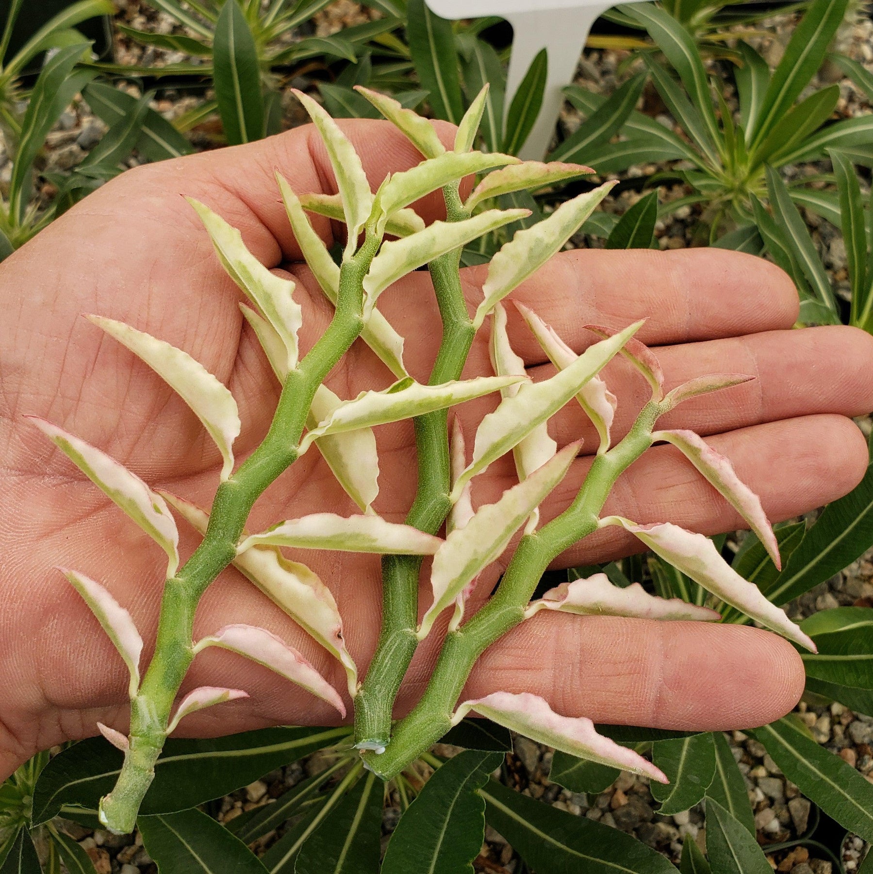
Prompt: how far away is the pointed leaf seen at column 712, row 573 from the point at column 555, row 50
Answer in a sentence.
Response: distance from the point at column 555, row 50 to the pointed leaf seen at column 712, row 573 is roughly 13.9 centimetres

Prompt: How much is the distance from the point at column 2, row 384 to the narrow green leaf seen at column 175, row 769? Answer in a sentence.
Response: From the point at column 2, row 384 to the narrow green leaf seen at column 175, row 769 it is 7.9 centimetres.

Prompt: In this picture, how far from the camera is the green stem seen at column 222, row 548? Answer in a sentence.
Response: In this image, the depth of the green stem seen at column 222, row 548 is roughly 22.7 centimetres.

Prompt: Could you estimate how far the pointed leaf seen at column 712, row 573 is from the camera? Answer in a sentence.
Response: Along the camera's viewing axis, the pointed leaf seen at column 712, row 573 is 24.2 centimetres out.

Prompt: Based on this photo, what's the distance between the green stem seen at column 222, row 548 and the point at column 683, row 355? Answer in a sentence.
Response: The green stem seen at column 222, row 548 and the point at column 683, row 355 sit about 10.4 centimetres from each other.

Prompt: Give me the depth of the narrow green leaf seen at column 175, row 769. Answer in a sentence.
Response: From the lens, the narrow green leaf seen at column 175, row 769 is about 25.5 centimetres away.

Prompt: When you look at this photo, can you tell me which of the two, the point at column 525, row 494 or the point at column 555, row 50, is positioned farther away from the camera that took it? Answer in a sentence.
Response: Depth comparison of the point at column 525, row 494 and the point at column 555, row 50: the farther is the point at column 555, row 50.

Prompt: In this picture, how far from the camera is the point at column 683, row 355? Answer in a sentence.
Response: The image puts the point at column 683, row 355 at a depth of 27.4 centimetres.

